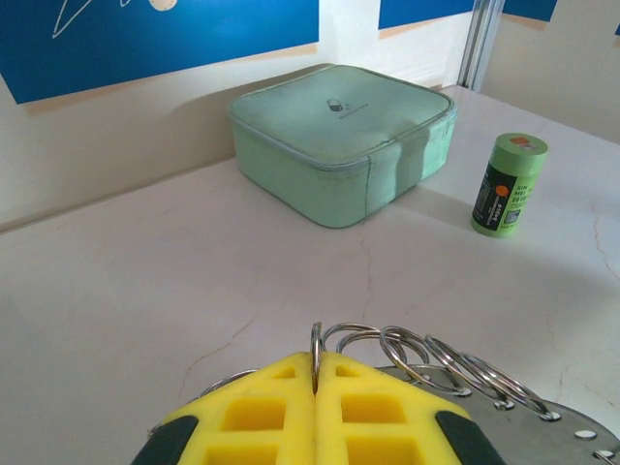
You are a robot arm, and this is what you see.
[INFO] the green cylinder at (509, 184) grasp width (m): 0.050
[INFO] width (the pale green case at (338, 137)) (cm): 29.1
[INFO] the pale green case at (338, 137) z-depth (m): 0.437
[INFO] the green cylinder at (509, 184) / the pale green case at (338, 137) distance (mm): 188
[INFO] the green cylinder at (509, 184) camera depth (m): 0.389
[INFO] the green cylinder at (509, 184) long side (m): 0.115
